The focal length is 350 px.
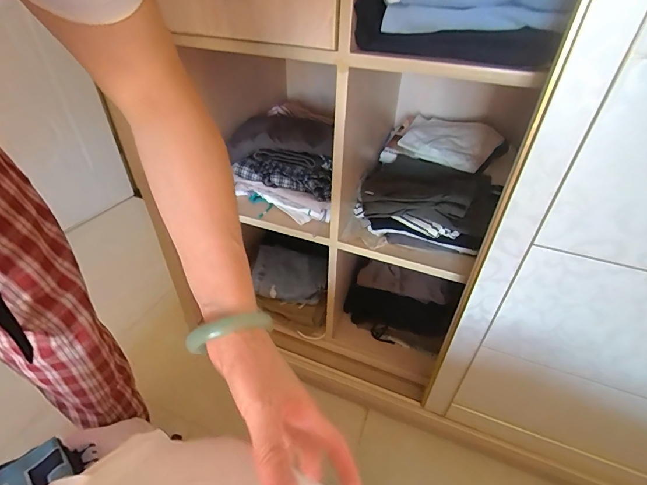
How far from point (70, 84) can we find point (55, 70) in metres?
0.067

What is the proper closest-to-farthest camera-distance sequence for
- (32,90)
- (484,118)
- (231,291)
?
(231,291)
(484,118)
(32,90)

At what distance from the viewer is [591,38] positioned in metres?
0.342

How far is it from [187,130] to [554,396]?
0.784m

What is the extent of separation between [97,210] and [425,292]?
143.4 centimetres

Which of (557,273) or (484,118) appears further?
(484,118)

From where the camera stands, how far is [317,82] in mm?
1161

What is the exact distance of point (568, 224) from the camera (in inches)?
18.92

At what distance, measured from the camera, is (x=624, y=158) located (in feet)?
1.349

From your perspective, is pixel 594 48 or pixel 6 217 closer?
pixel 594 48

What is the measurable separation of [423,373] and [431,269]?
367mm

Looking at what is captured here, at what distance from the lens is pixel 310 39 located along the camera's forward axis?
0.528 m

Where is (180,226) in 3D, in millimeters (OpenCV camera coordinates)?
(-122, -14, 294)

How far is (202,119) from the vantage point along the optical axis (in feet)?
1.018

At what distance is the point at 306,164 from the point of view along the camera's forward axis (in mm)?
780

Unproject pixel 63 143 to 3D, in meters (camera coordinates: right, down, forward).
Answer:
(-1.032, -0.392, 1.371)

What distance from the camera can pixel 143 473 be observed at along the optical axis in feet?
0.833

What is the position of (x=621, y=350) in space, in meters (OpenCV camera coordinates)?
(0.468, 0.169, 0.543)

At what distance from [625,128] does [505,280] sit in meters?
0.264

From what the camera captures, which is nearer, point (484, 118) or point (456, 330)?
point (456, 330)

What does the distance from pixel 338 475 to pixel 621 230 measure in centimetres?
46.7

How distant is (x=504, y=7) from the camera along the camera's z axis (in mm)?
433

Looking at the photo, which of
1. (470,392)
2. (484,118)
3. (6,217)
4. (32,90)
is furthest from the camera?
(32,90)
